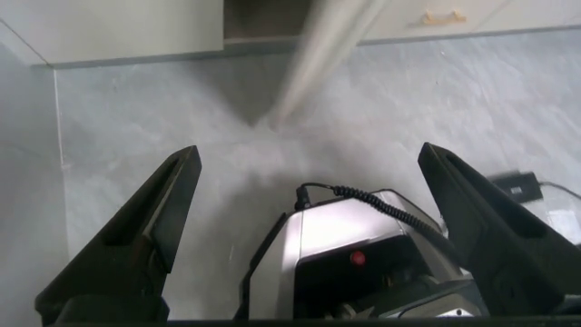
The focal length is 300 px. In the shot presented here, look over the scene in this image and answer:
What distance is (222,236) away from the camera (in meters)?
0.76

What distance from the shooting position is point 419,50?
1.04 m

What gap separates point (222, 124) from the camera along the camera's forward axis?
32.65 inches

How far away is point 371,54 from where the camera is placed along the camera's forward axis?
994mm

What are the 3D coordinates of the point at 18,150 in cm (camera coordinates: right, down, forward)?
(-52.0, -3.6, 56.6)

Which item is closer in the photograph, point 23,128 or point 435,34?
point 23,128

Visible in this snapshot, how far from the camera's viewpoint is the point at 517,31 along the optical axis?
115.9 centimetres

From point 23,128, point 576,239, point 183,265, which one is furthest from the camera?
point 576,239

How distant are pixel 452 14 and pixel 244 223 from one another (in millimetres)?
825

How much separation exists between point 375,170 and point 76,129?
81.8 centimetres

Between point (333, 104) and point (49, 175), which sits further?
point (333, 104)

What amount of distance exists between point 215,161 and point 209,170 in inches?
1.18

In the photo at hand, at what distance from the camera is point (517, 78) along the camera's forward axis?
1109mm

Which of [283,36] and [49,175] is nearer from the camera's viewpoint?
[49,175]

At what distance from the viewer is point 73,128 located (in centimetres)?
73.5

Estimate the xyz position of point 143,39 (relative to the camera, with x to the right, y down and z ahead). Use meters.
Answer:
(-0.323, -0.289, 0.655)

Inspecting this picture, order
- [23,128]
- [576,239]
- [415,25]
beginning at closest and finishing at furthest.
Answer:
[23,128] → [415,25] → [576,239]

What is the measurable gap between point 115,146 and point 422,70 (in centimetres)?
98.9

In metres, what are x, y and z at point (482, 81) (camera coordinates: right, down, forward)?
(0.706, -0.321, 1.071)

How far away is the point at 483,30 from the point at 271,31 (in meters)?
0.71

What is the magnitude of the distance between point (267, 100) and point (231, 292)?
21.03 inches

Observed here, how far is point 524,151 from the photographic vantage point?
3.414ft

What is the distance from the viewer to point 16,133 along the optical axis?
57.0 cm
